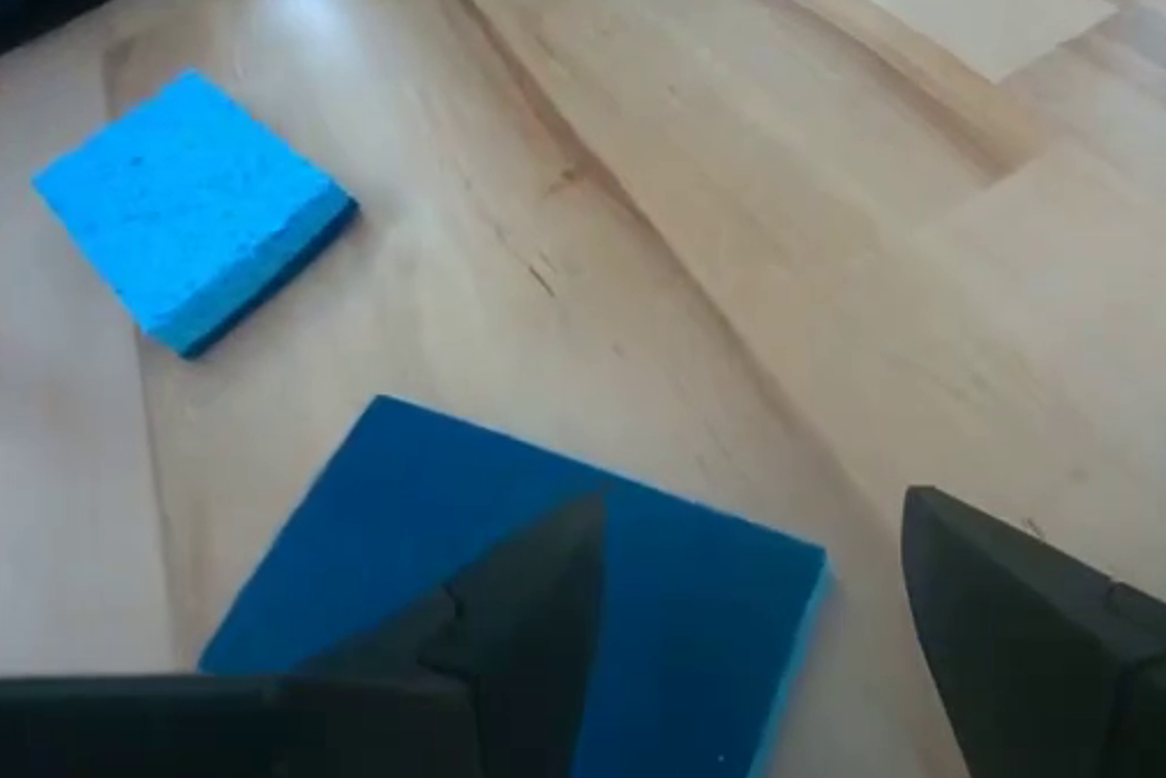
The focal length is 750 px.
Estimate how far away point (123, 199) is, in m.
0.219
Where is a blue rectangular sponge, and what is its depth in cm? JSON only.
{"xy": [199, 211], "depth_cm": 20.9}
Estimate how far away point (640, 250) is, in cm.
18.6
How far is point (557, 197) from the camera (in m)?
0.202
